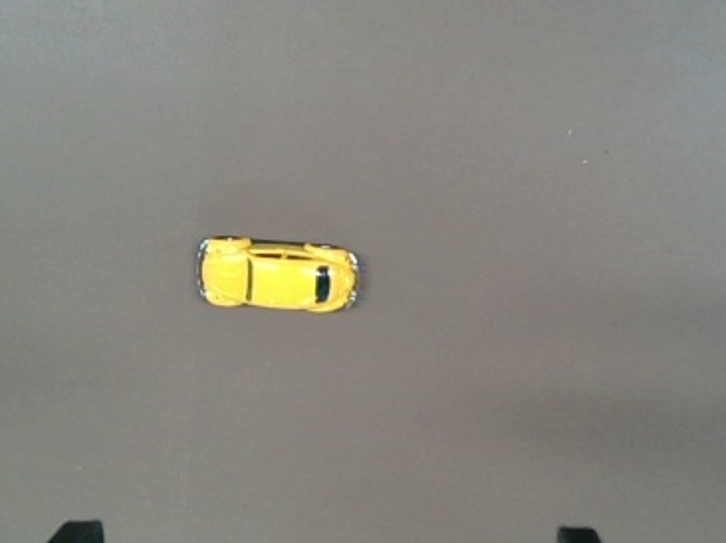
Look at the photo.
Camera distance of the surface at [338, 108]? Report lengths in m. -> 0.522 metres
Guess how far the surface at [246, 32] is from the lens. Report lengths in m. -> 0.514 metres
How far away from the viewer does the surface at [296, 458] sit? Report lengths in m. -> 0.577 metres
From the surface at [246, 32], how far is the surface at [296, 458]? Report lengths in m. -> 0.308 metres
